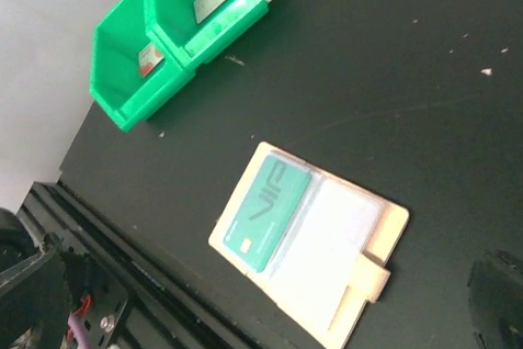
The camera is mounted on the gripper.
Is the teal credit card at (279, 184) on the gripper's right or left side?
Answer:
right
5 inches forward along the gripper axis — would that still leave it short of the teal credit card at (279, 184)? Write 1 for yes and 0 for no.
Answer:
1
